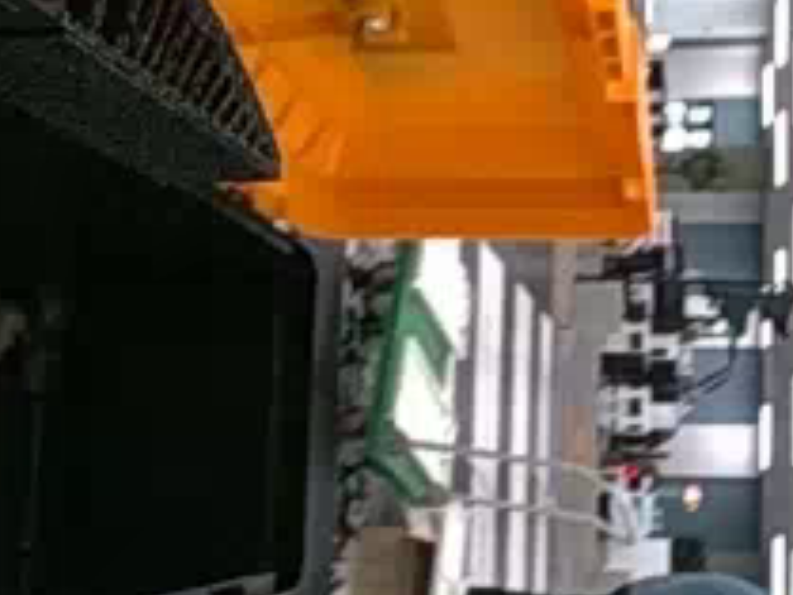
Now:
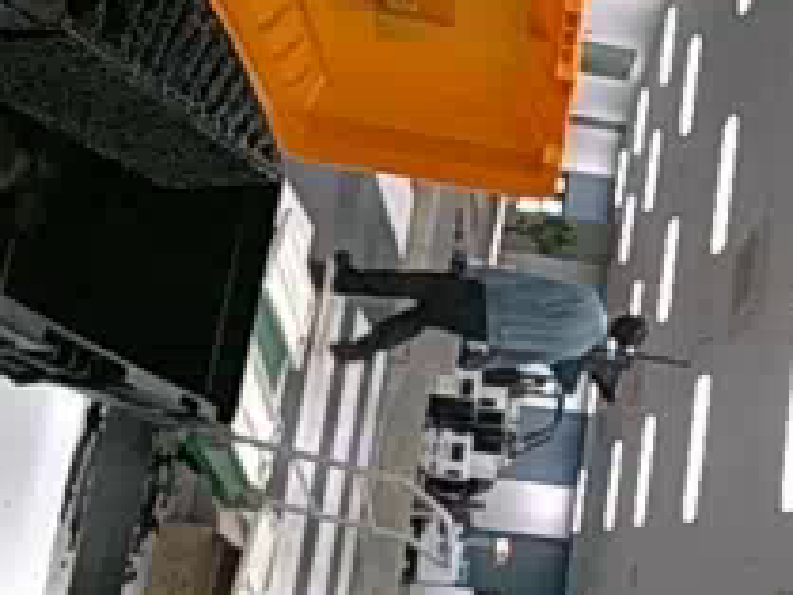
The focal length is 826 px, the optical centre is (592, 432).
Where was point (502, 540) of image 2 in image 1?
[692, 486]
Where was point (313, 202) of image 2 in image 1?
hidden
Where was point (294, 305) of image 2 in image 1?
[449, 298]
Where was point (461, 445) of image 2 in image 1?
[638, 399]
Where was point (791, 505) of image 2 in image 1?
out of view
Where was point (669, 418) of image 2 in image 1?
out of view
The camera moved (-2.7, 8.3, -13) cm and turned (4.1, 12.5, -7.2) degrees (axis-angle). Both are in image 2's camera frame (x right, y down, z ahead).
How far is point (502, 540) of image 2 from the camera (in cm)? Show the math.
In image 1: (692, 486)
Lens distortion: small
Corrected for the turn = (692, 486) rotated by (-4.1, -12.5, 7.2) degrees = (500, 547)
Parallax in y = 547 - 540 = 7 px, too small to triangulate
Depth ≈ 1175.6 cm
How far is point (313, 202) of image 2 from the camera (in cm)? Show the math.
In image 1: hidden, so can't triangulate
Depth ≈ 390.7 cm
